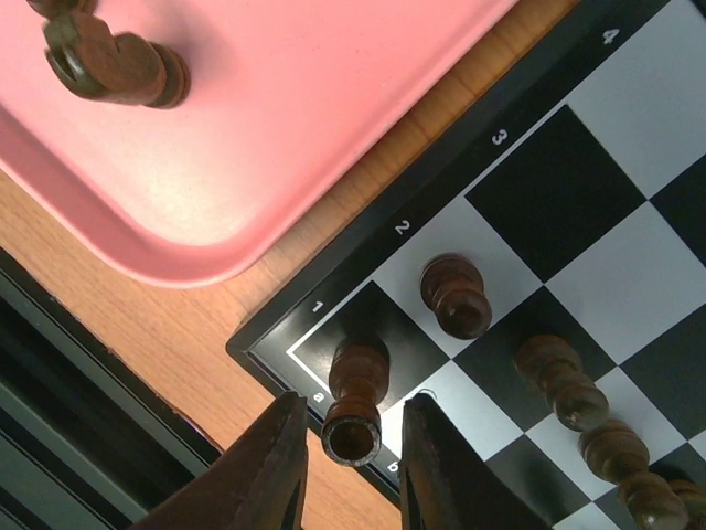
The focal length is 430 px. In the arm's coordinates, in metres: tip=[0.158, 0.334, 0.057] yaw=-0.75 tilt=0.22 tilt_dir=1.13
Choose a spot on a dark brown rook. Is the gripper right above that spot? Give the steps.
Dark brown rook: at (355, 392)
Where the gripper would land: (358, 417)
Error right in the image ≈ -0.001 m
Error up in the image ≈ 0.001 m
Image right, in the arm's axes = (cos(yaw), sin(yaw)) = (cos(-0.75), sin(-0.75)) = (0.732, -0.682)
Image up, in the arm's axes = (-sin(yaw), cos(yaw)) = (0.682, 0.732)
Move = error right * image right + error up * image up = -0.001 * (0.732, -0.682) + 0.001 * (0.682, 0.732) = (0.000, 0.001) m
Goal = tip + move = (0.158, 0.334) + (0.000, 0.001) = (0.158, 0.335) m
Distance to move = sqrt(0.000^2 + 0.001^2) = 0.001 m
Lined up (within 0.02 m)? 0.001 < 0.02, so yes
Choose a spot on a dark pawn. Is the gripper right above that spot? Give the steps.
Dark pawn: at (456, 296)
Where the gripper would land: (358, 417)
Error right in the image ≈ 0.020 m
Error up in the image ≈ 0.028 m
Image right, in the arm's axes = (cos(yaw), sin(yaw)) = (cos(-0.75), sin(-0.75)) = (0.732, -0.682)
Image up, in the arm's axes = (-sin(yaw), cos(yaw)) = (0.682, 0.732)
Move = error right * image right + error up * image up = 0.020 * (0.732, -0.682) + 0.028 * (0.682, 0.732) = (0.034, 0.007) m
Goal = tip + move = (0.158, 0.334) + (0.034, 0.007) = (0.192, 0.341) m
Distance to move = sqrt(0.034^2 + 0.007^2) = 0.035 m
Lined up (within 0.02 m)? 0.035 >= 0.02, so no
